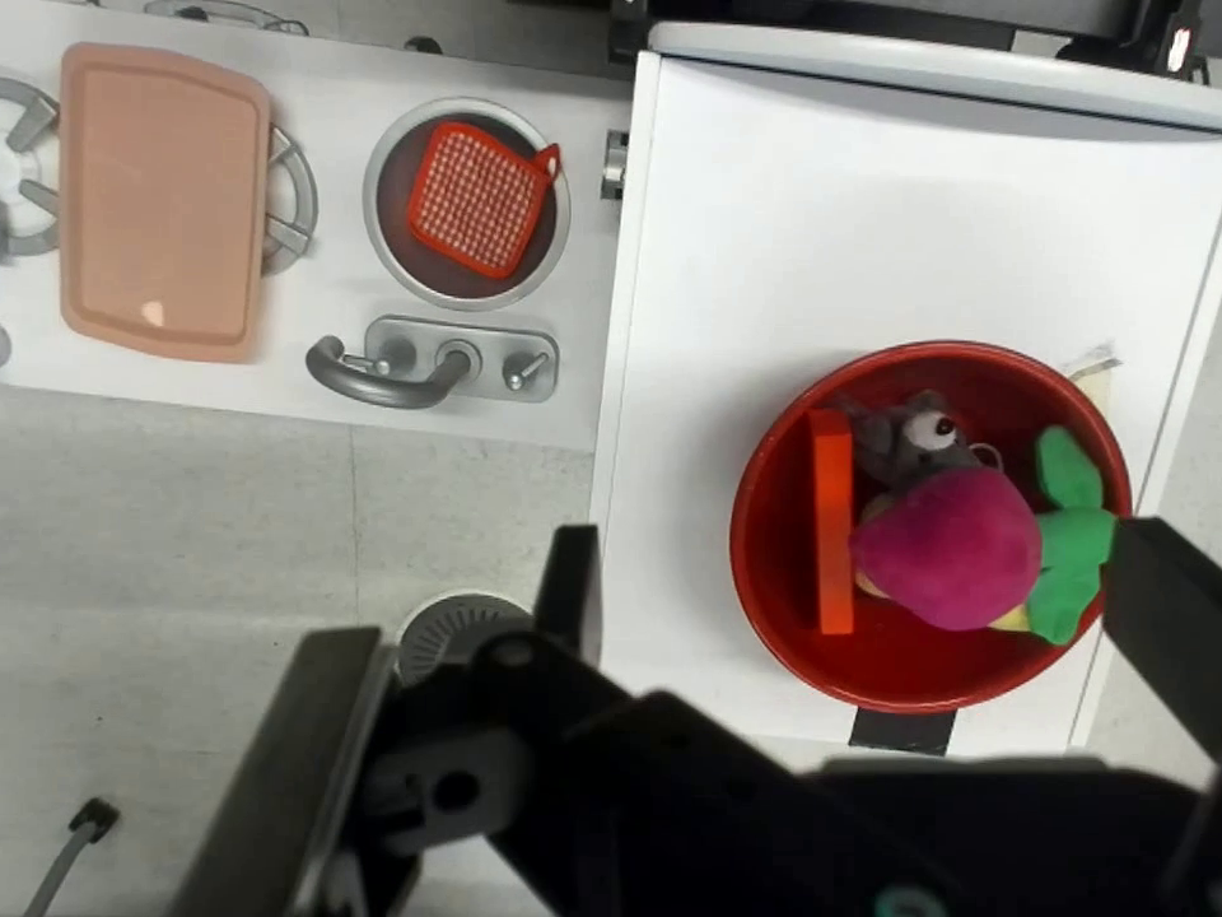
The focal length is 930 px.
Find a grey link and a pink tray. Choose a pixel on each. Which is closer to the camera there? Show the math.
Grey link: at (494, 772), depth ≈ 11.4 cm
Pink tray: at (163, 203), depth ≈ 72.3 cm
Comparison: 11.4 < 72.3
Answer: grey link
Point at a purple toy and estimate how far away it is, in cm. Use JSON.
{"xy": [952, 547], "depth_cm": 32.9}
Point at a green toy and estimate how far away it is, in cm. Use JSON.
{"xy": [1069, 555], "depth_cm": 36.2}
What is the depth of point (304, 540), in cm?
134.4
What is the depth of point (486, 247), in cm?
78.2
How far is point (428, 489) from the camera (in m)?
1.32
